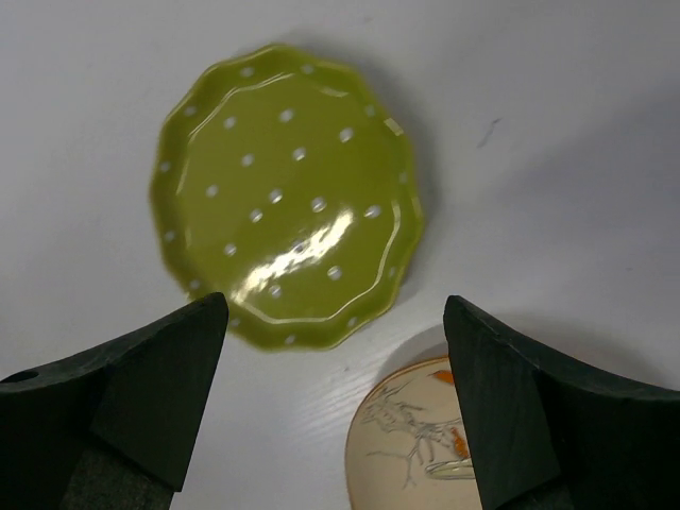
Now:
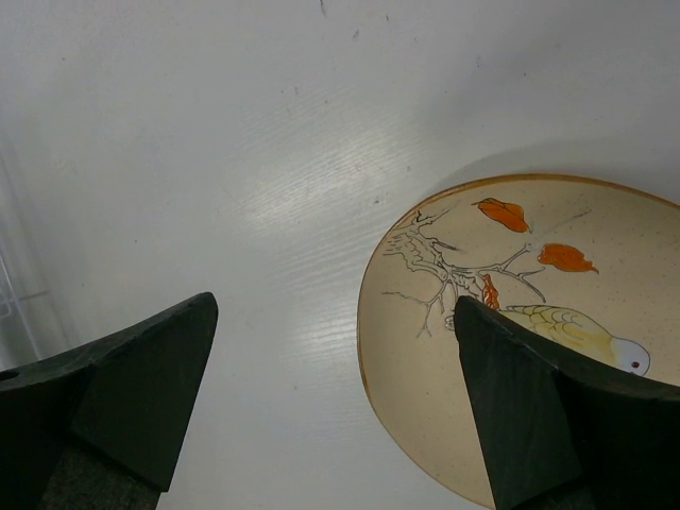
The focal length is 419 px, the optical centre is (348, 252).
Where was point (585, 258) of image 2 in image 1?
hidden
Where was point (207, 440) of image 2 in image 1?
out of view
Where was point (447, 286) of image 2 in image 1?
[421, 440]
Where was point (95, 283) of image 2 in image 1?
hidden
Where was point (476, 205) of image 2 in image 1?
[431, 376]
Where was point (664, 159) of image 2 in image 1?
[575, 321]
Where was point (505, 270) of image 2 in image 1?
hidden
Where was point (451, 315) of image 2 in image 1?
[429, 464]
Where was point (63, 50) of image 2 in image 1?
[42, 253]
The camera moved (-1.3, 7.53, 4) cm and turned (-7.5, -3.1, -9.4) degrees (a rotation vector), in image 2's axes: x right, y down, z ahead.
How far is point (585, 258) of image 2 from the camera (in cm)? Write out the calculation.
Same point in image 1: hidden, so can't triangulate
Estimated depth ≈ 21.4 cm
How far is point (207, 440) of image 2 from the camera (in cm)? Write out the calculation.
Same point in image 1: out of view, so can't triangulate
Estimated depth ≈ 38.1 cm
